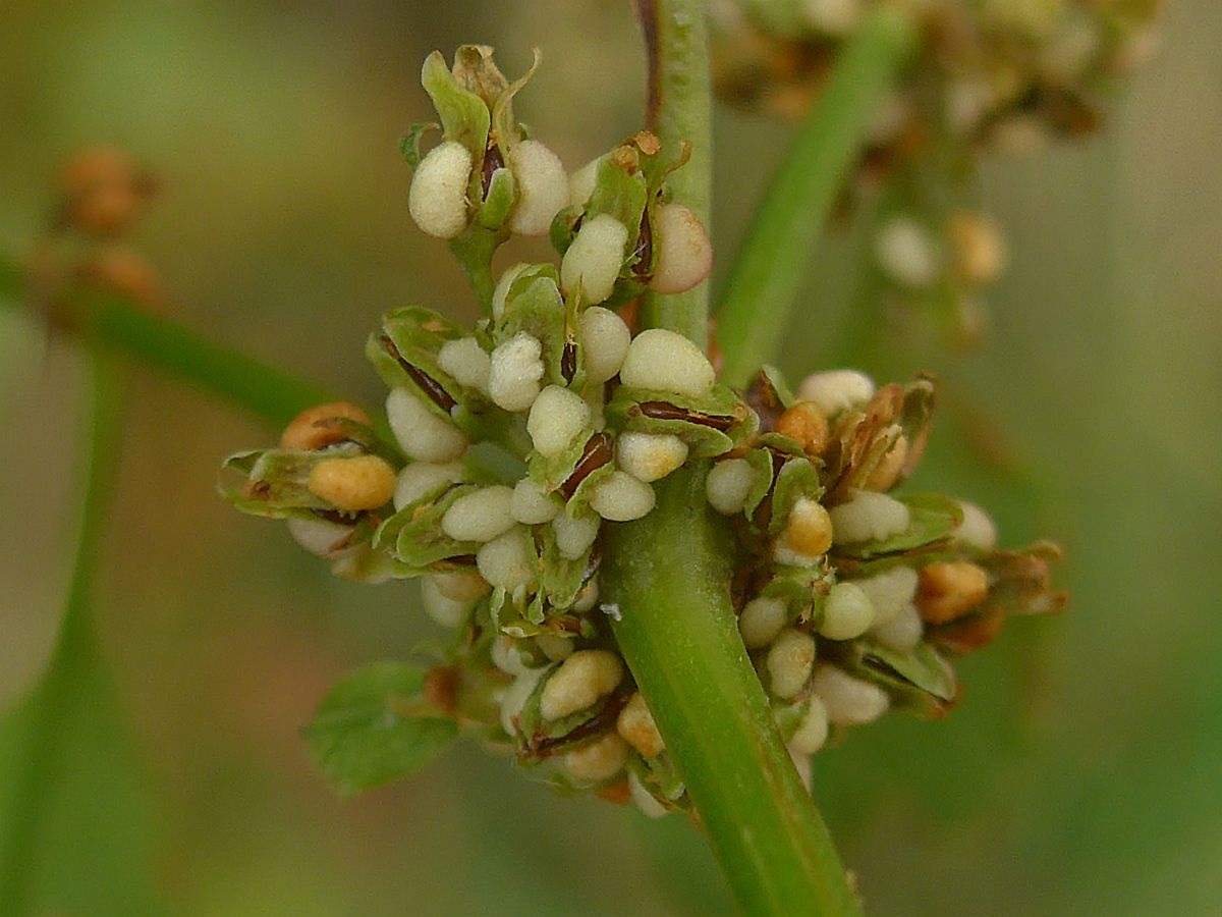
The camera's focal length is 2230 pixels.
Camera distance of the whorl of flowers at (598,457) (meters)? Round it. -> 0.03
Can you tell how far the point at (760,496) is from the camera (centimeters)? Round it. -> 4
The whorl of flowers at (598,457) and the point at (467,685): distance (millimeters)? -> 6
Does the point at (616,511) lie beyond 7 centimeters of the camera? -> no
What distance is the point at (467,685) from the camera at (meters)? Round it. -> 0.04
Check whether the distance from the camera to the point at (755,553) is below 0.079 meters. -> yes
